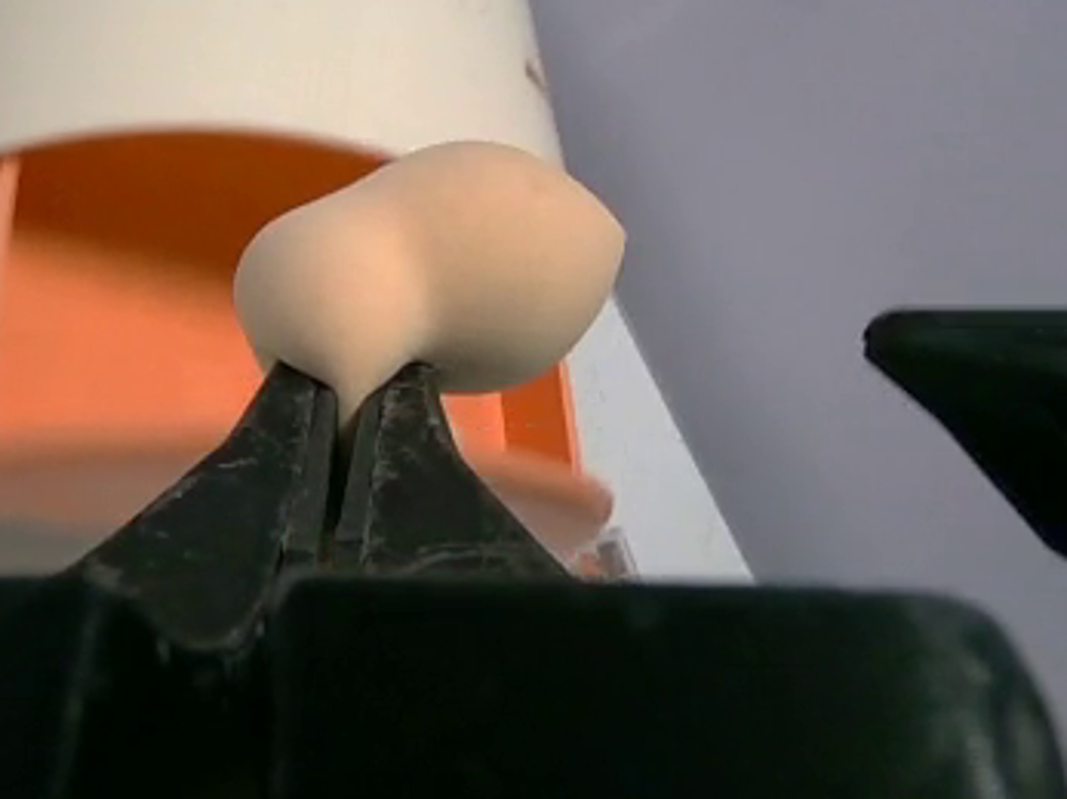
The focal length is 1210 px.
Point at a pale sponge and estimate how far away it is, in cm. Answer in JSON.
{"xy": [465, 259], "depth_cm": 14.0}
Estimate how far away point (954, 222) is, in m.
0.695
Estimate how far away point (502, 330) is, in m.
0.142
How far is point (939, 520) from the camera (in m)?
0.735
